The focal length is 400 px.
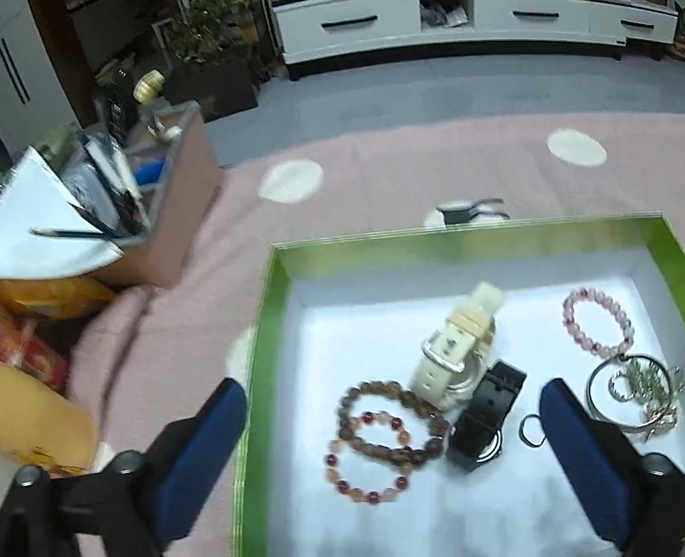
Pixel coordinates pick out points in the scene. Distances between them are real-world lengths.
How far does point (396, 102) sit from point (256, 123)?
0.543 metres

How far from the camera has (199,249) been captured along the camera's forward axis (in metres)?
0.376

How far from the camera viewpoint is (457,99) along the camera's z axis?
1.313 meters

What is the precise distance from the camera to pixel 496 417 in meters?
0.169

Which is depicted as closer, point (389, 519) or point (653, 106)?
point (389, 519)

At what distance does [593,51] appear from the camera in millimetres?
1435

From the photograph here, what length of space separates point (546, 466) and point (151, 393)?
291mm

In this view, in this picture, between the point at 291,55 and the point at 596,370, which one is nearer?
the point at 596,370

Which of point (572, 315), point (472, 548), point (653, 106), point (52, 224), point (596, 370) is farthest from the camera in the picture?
point (653, 106)

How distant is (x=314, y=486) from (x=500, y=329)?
0.164 meters

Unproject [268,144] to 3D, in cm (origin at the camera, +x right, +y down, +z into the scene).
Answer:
(-26.6, -46.6, 132.8)

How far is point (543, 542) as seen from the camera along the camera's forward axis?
0.170 metres

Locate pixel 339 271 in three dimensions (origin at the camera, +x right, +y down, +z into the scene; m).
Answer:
(-0.002, -0.005, 0.266)

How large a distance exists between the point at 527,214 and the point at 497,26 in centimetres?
156.5

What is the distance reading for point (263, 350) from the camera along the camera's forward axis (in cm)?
21.7

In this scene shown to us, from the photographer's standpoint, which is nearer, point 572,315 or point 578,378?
point 578,378

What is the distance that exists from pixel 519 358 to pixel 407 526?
133 mm

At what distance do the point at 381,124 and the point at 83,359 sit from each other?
1208mm

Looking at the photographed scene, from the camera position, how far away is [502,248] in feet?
0.793

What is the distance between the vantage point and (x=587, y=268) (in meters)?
0.253

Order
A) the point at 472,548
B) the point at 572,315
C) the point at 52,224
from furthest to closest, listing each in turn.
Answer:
the point at 52,224, the point at 572,315, the point at 472,548

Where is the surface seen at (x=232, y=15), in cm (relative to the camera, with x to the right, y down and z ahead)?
(-53.2, -115.8, 144.7)

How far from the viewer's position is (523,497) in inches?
7.49
